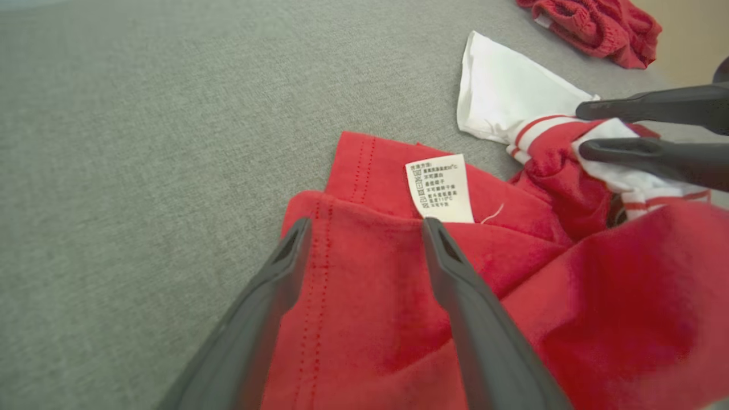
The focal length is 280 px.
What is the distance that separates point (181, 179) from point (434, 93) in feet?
0.48

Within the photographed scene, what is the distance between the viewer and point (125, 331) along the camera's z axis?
85 millimetres

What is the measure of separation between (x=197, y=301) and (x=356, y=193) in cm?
6.9

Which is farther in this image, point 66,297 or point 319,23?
point 319,23

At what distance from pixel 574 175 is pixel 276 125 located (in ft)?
0.48

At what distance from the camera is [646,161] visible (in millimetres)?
114

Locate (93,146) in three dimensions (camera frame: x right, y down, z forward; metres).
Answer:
(-0.112, -0.022, 0.112)

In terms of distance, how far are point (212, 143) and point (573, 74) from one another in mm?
291

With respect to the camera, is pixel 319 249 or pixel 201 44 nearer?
pixel 319 249

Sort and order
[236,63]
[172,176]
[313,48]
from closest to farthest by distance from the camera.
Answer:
[172,176] < [236,63] < [313,48]

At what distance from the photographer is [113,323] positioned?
85 millimetres

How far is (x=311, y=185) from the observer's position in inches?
4.81

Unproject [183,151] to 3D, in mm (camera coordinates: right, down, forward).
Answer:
(-76, -20, 119)

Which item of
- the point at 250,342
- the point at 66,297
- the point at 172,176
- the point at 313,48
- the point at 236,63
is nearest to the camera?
the point at 250,342

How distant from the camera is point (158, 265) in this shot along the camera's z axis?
0.313 ft

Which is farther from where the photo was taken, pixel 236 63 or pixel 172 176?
pixel 236 63

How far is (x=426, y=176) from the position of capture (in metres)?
0.12

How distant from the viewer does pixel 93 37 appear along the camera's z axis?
14.9 cm

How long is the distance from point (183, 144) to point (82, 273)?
6.0 cm

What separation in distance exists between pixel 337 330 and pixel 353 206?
43 mm

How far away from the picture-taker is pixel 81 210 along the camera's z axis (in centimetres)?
9.9

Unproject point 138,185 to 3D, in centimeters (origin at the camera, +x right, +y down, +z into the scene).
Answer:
(-8.7, -0.5, 10.7)

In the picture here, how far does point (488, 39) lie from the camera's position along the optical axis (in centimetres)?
21.9
